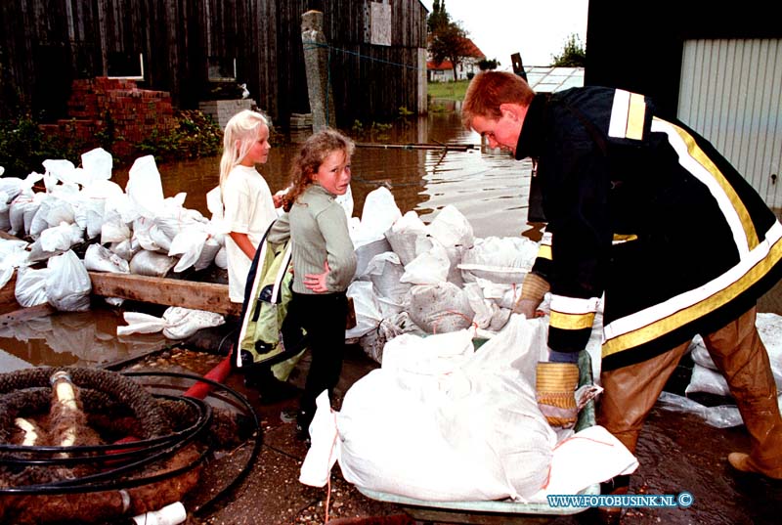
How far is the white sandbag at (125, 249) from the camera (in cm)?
546.5
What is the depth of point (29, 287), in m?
5.277
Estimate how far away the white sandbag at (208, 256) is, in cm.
509.4
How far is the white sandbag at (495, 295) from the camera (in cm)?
403.5
